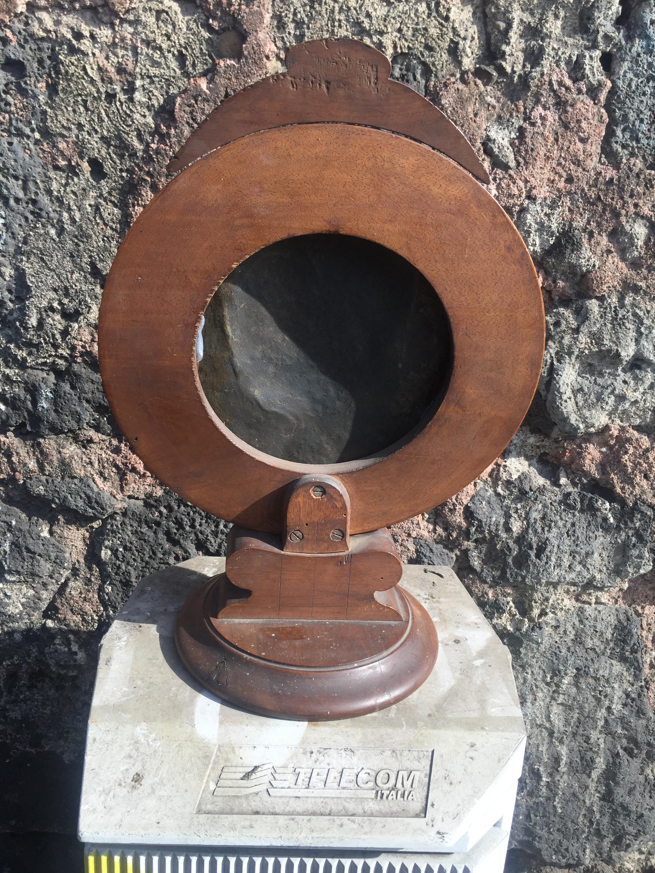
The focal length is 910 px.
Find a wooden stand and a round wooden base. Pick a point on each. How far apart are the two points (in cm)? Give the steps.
Wooden stand: at (309, 617), depth ≈ 55.0 cm
Round wooden base: at (317, 653), depth ≈ 54.3 cm
Offset across the image ≈ 2.1 cm
Depth offset = 55.0 - 54.3 = 0.7 cm
Straight-line distance = √(offset across the image² + depth offset²) = √(2.1² + 0.7²) = 2.2 cm
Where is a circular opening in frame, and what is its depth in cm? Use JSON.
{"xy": [325, 350], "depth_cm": 51.8}
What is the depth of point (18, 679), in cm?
75.1
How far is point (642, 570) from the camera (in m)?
0.744
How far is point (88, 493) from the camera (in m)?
0.719
